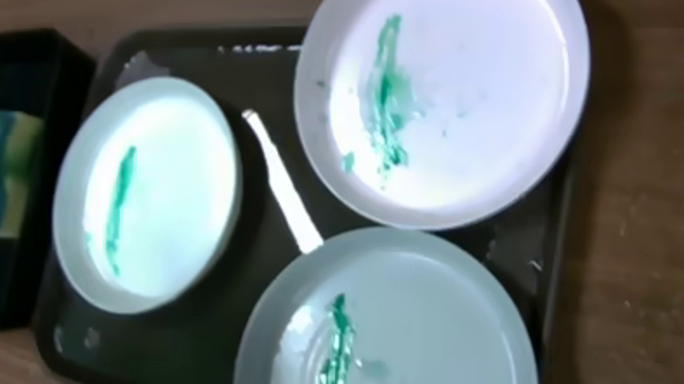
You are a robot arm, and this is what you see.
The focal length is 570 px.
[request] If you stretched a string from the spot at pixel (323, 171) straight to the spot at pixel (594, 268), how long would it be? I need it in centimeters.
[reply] 17.6 centimeters.
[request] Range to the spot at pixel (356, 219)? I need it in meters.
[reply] 0.376 meters.
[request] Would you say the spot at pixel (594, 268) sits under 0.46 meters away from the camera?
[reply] Yes.
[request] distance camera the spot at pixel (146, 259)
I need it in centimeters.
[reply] 44.6 centimeters.
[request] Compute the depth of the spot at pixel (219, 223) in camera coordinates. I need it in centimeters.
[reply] 41.8 centimeters.
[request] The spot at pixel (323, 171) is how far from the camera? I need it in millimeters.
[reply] 371 millimeters.
